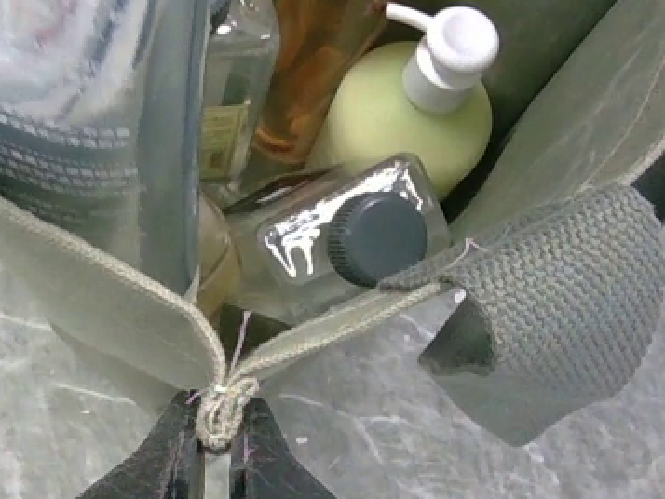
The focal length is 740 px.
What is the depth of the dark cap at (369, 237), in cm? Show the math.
Real span ≈ 3.6 cm
Edge pixels: (330, 258), (418, 212)
Apparent span = √((418 - 330)² + (258 - 212)²) = 99 px
Depth = focal length × real span / apparent span = 740 × 3.6 / 99 = 26.9 cm
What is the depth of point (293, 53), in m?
0.345
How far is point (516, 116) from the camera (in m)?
0.357
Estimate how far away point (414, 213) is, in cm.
26.9
